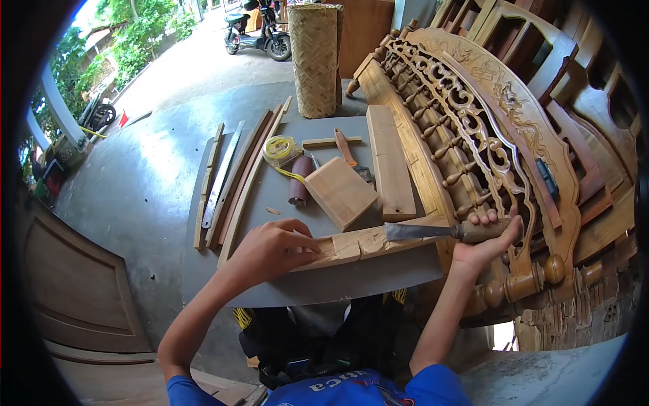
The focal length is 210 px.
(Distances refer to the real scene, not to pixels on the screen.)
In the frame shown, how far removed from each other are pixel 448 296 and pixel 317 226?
0.795ft

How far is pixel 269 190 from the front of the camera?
377 millimetres

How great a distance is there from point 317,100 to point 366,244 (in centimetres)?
103.1

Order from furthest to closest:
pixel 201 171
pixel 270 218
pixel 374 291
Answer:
pixel 201 171, pixel 270 218, pixel 374 291

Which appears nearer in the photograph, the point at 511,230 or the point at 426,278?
the point at 511,230

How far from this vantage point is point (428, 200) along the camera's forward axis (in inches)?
24.30

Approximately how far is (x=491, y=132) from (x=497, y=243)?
17.73 inches

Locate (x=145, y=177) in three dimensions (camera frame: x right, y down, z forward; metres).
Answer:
(-1.286, -0.204, 0.968)

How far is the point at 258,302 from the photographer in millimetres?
281

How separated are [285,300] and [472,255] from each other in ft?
0.904

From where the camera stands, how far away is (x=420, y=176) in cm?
66.1

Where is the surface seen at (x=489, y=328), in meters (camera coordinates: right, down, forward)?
(0.755, 0.587, 0.662)

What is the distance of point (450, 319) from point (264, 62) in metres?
2.868

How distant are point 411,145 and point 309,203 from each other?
1.758ft

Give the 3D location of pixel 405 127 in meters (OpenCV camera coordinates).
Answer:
(0.284, -0.314, 0.744)

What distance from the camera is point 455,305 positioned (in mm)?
247

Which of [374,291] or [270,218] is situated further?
[270,218]

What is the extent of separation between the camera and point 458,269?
0.805 ft

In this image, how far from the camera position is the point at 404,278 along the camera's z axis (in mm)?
307

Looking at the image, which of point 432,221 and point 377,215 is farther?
point 377,215

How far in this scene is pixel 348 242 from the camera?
0.296 meters

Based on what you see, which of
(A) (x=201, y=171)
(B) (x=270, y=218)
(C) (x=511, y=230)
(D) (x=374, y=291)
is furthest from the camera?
(A) (x=201, y=171)

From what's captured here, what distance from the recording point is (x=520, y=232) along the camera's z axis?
19.9 centimetres
